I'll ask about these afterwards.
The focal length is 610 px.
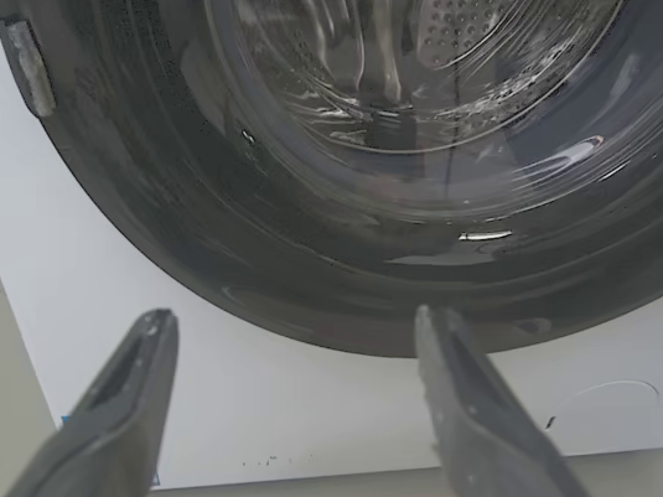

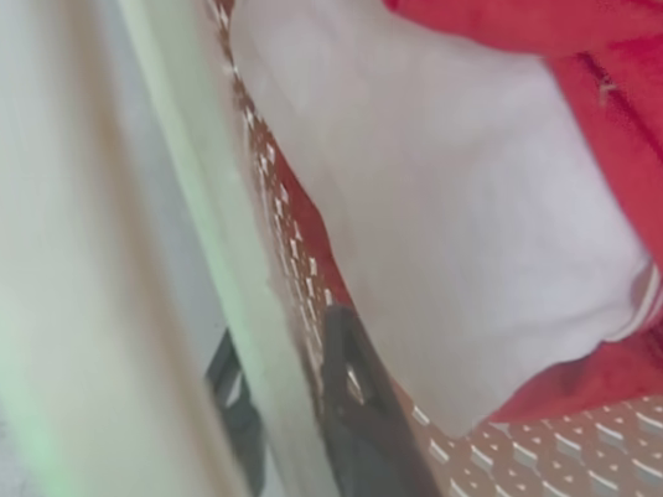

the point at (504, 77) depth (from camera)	135 mm
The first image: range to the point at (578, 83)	434 mm
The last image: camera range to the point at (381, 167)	151 mm
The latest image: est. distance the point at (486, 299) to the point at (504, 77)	52 mm
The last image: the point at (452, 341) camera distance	155 mm
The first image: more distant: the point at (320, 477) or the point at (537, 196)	The point at (320, 477)
